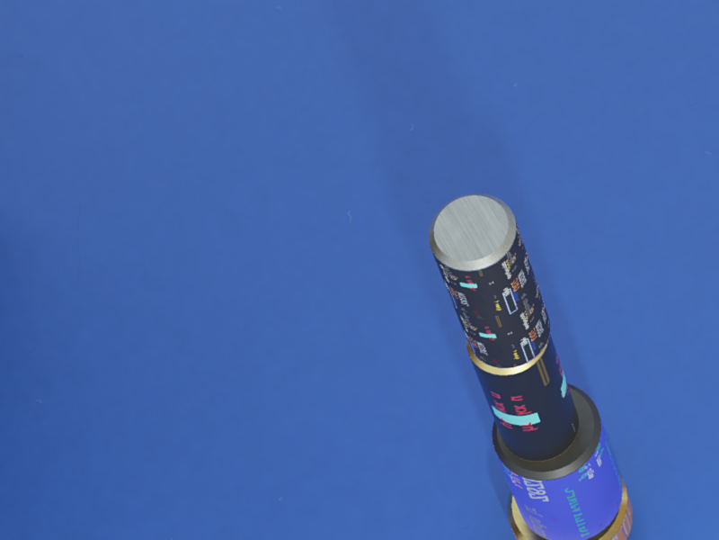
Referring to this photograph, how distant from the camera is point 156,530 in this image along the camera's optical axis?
86.31 inches

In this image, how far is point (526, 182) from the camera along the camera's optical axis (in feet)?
7.449

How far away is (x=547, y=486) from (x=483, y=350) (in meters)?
0.174

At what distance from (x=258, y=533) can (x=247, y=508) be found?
0.022 m

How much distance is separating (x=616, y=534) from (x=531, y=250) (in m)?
0.260

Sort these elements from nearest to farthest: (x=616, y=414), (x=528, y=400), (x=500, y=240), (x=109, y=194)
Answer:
(x=500, y=240) < (x=528, y=400) < (x=616, y=414) < (x=109, y=194)

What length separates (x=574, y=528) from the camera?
2.053 meters

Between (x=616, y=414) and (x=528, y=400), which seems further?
(x=616, y=414)

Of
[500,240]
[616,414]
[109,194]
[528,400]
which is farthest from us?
[109,194]

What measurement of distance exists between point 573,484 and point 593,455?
2.5 cm

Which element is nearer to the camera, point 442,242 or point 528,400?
point 442,242

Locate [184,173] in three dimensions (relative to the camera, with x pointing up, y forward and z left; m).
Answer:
(0.076, 2.343, 0.137)

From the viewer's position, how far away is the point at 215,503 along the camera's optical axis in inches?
86.33

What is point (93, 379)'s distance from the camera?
2.268 metres

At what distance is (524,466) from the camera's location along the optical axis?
199.0cm

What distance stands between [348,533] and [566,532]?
0.181m

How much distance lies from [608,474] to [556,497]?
44mm

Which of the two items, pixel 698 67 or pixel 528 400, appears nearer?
pixel 528 400

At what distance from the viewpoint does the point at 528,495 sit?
2.017 meters

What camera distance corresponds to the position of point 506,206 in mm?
1779

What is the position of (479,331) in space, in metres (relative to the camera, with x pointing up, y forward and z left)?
(-0.038, 1.833, -0.074)

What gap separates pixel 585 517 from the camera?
204.4 cm

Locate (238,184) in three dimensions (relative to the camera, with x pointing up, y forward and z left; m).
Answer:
(0.066, 2.326, 0.094)
